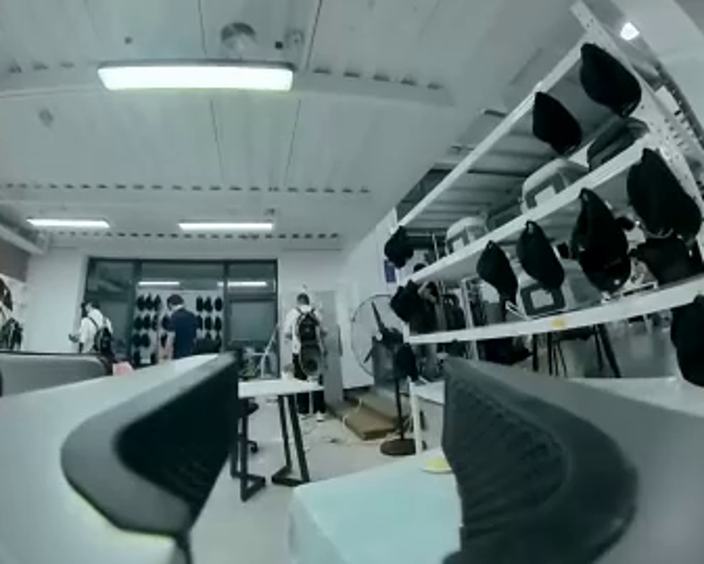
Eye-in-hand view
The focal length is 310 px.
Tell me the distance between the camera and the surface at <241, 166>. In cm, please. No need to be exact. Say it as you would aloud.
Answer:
Three hundred fourteen centimetres
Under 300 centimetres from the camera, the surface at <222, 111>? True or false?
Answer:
True
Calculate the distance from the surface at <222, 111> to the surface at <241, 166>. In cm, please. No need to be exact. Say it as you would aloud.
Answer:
Ninety-one centimetres
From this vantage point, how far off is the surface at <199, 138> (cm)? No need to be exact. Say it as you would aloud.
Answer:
Two hundred fifty-eight centimetres
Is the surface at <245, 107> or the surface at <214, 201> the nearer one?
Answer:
The surface at <245, 107>
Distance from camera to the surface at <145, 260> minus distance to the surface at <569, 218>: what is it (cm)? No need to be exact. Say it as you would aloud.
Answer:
Three hundred ninety-seven centimetres
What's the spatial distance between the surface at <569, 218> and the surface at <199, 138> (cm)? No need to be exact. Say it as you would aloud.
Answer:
Two hundred ninety-seven centimetres
